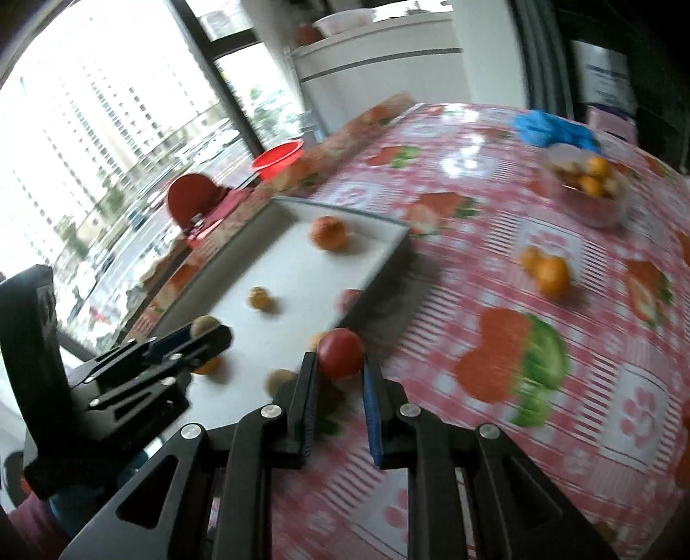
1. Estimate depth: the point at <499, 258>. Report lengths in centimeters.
Looks like 20.2 centimeters.
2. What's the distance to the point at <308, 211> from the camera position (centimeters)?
30.8 centimeters or so.
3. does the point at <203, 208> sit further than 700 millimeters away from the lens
Yes
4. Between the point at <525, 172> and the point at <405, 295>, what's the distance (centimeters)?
It's about 24.6 centimeters.
